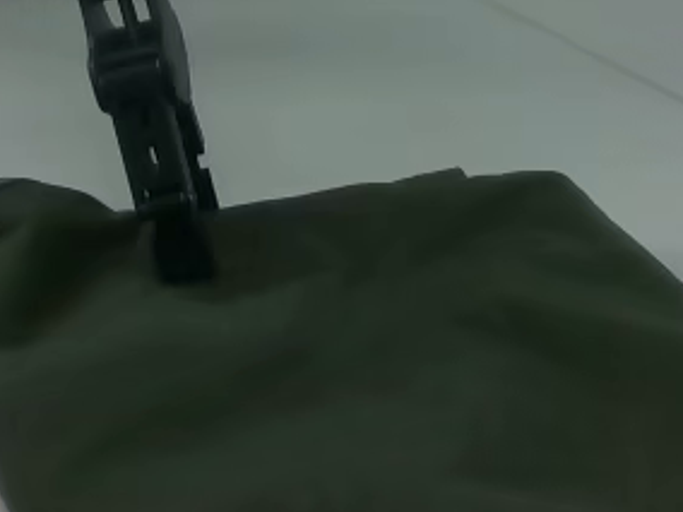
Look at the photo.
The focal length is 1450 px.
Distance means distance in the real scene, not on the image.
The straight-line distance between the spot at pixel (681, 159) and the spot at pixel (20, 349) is 0.324 metres.
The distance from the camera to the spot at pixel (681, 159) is 0.639 metres.
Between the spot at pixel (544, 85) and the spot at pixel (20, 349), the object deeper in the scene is the spot at pixel (544, 85).
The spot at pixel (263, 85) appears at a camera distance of 0.699 metres.
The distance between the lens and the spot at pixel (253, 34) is 0.777 metres.
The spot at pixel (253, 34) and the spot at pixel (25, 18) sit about 0.125 metres from each other.
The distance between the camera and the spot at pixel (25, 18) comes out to 0.781 metres.
